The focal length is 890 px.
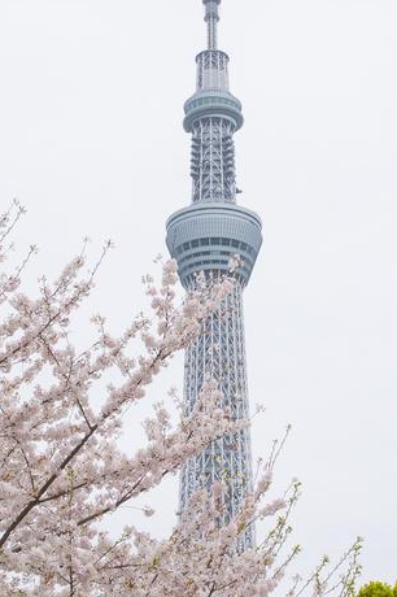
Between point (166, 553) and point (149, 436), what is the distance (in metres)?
0.86

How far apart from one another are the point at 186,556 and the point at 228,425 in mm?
1040

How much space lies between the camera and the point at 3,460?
275 inches

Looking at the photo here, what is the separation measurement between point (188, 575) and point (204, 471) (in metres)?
3.58

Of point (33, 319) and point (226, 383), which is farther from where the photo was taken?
point (226, 383)

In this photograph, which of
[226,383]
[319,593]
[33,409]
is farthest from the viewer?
[226,383]

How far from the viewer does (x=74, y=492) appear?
21.9 feet

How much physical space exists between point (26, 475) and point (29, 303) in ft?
4.34

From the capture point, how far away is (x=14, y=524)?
5.90 meters

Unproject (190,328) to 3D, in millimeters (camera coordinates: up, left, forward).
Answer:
(-217, 59, 6340)

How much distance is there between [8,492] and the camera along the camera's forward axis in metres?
6.25

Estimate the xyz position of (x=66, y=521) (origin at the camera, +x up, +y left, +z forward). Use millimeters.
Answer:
(-1583, 936, 6446)

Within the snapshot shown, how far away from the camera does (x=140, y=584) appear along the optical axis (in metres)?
6.24

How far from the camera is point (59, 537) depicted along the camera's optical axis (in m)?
5.98

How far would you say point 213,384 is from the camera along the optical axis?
751cm

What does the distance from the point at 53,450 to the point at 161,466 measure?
3.04ft

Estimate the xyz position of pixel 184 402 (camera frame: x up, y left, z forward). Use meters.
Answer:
(-0.81, 0.10, 6.96)

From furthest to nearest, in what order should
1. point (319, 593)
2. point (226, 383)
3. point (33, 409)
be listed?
point (226, 383)
point (319, 593)
point (33, 409)

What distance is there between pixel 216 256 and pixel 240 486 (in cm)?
7093

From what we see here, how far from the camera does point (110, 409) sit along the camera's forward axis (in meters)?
6.25

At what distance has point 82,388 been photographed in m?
6.46

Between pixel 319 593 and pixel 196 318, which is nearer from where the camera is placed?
pixel 196 318

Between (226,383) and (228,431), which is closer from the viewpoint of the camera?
(228,431)
